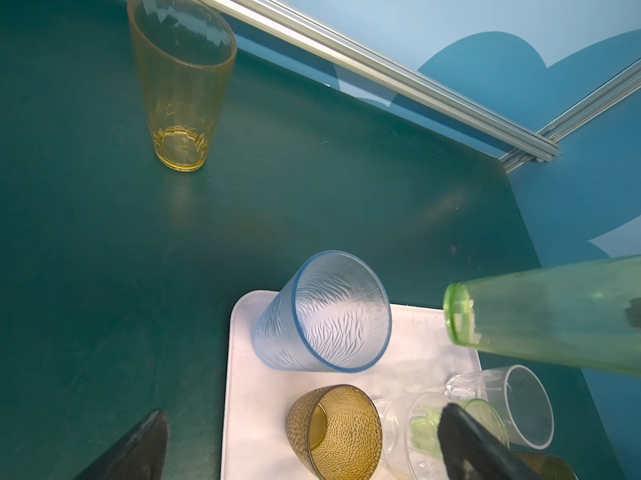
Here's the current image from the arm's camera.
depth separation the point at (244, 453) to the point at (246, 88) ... 19.6cm
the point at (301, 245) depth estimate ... 36.1cm
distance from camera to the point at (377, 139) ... 54.4cm
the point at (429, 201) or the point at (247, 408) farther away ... the point at (429, 201)
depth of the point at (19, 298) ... 20.5cm
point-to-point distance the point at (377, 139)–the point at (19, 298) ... 54.3cm
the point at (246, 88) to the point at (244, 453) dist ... 45.4cm
